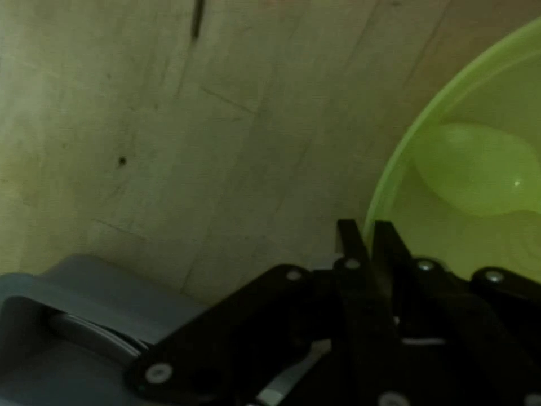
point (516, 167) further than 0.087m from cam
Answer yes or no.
Yes
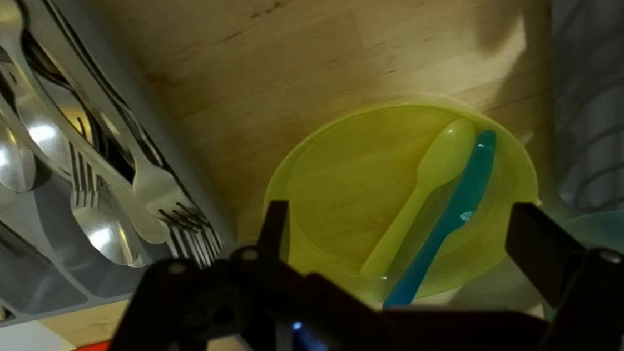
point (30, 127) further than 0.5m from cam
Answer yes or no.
No
